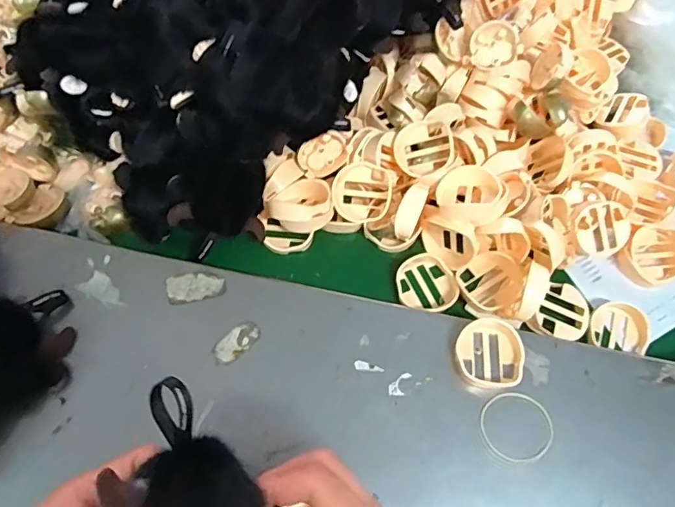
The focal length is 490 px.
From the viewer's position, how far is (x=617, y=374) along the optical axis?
0.414 meters

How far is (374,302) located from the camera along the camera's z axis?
1.405 feet

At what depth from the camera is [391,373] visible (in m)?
0.404

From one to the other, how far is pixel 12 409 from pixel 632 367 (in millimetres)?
492

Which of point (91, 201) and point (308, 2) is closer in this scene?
point (308, 2)

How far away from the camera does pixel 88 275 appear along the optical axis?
1.374ft

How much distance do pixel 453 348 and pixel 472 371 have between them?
24 millimetres

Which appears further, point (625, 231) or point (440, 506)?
point (625, 231)

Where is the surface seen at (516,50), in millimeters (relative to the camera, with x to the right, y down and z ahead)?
(179, -203, 491)

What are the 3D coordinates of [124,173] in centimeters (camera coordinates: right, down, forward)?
(-19.2, -7.2, 44.6)

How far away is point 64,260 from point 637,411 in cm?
49.3

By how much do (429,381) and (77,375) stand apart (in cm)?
27.8

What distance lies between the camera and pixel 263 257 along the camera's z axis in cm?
46.8

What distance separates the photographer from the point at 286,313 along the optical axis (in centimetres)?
41.9

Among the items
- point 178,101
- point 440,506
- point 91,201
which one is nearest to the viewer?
point 440,506

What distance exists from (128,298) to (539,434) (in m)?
0.353

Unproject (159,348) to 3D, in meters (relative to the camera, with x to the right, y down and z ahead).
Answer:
(-0.143, 0.077, 0.397)

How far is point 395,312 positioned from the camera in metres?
0.426

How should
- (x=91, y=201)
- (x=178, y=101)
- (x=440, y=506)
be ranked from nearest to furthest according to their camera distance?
(x=440, y=506) → (x=178, y=101) → (x=91, y=201)

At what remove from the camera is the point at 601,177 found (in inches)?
19.29

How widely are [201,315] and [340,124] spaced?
0.208 m

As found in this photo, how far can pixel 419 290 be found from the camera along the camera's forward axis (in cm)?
45.8

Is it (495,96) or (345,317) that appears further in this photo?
(495,96)
